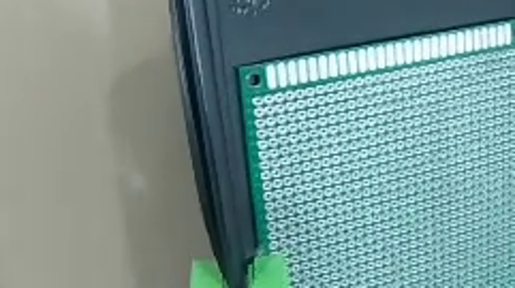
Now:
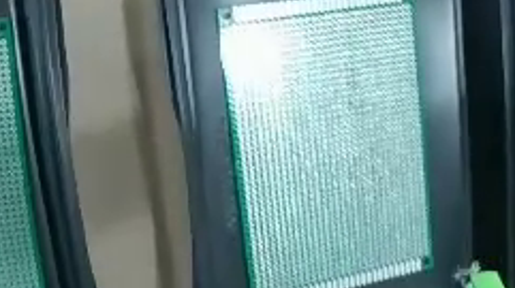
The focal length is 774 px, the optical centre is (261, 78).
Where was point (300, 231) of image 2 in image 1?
out of view
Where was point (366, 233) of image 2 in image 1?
out of view
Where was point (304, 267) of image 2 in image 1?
out of view
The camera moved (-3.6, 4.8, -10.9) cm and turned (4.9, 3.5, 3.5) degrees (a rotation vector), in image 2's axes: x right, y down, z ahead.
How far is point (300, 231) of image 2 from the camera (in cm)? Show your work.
Match in image 1: out of view, so can't triangulate
Depth ≈ 30.0 cm
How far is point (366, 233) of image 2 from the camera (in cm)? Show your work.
Match in image 1: out of view, so can't triangulate
Depth ≈ 30.9 cm
